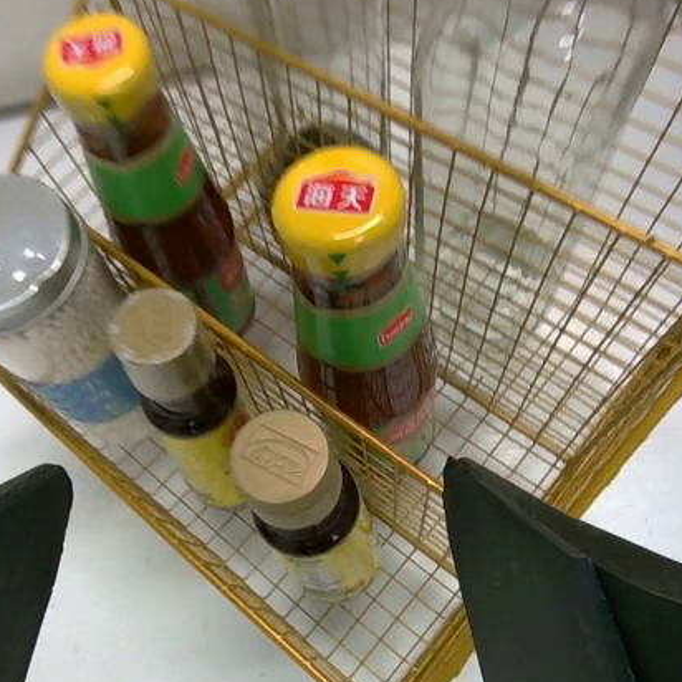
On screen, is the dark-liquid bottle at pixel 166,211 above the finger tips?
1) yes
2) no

1) yes

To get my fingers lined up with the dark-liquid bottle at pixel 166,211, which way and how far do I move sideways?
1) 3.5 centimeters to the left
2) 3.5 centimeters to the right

1) 3.5 centimeters to the left

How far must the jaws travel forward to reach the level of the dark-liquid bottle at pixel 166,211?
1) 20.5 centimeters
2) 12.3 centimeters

2) 12.3 centimeters

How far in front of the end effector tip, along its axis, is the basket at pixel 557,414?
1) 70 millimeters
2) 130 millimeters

2) 130 millimeters

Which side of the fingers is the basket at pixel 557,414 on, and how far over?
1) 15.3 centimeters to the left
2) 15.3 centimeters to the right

2) 15.3 centimeters to the right

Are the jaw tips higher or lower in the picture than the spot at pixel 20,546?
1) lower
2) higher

2) higher

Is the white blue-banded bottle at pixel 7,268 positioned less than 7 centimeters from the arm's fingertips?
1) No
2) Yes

1) No

